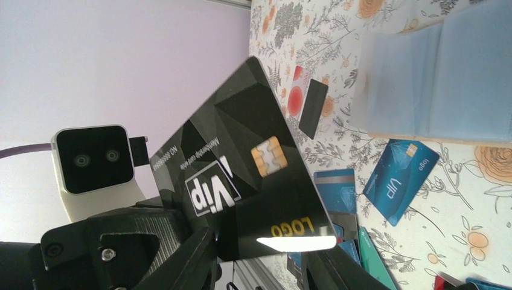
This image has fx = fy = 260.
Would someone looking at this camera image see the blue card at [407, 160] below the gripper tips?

no

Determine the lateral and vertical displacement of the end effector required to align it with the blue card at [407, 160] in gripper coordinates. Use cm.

right 13.8 cm / down 4.5 cm

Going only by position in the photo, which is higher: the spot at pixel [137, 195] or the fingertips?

the spot at pixel [137, 195]

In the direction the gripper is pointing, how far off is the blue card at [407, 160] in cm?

about 15.0 cm

